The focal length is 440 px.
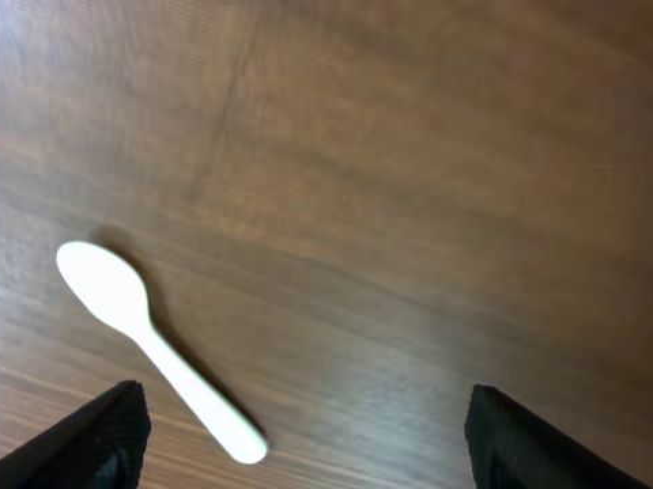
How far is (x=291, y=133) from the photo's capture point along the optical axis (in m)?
0.205

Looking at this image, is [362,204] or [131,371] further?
[131,371]

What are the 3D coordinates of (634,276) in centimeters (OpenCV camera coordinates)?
(15.9, 1.6, 23.4)

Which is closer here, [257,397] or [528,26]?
[528,26]

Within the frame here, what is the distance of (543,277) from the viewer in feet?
0.762

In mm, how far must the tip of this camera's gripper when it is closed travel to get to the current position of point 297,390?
160

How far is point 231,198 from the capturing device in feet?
0.699

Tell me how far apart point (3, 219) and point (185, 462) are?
170 mm

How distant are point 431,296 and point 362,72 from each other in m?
0.117

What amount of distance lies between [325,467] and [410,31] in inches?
9.50

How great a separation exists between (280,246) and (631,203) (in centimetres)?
17.4

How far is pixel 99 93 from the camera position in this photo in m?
0.196

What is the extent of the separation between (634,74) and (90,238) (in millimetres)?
268

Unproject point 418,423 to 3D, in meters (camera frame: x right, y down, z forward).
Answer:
(0.053, 0.103, 0.257)

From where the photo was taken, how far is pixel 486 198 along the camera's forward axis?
0.219 meters

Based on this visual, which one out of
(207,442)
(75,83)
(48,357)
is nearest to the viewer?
(75,83)

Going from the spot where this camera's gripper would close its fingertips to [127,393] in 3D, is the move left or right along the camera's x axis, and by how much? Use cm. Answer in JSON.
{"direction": "left", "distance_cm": 3.4}

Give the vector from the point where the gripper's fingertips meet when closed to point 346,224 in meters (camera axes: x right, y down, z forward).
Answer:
(0.014, -0.044, 0.124)

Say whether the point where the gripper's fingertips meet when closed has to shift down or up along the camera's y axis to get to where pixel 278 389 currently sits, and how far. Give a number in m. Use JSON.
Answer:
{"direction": "down", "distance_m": 0.047}

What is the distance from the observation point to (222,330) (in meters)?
0.234

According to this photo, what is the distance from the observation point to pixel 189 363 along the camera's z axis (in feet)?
0.787

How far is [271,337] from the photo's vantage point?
0.237 metres

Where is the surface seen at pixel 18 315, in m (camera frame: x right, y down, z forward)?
(-0.165, 0.038, 0.227)

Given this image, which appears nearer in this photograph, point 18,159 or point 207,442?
point 18,159

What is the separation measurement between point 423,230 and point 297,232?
6.3 centimetres

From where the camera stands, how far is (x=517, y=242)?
0.741 ft

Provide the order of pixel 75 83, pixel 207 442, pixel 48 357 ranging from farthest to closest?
pixel 207 442
pixel 48 357
pixel 75 83
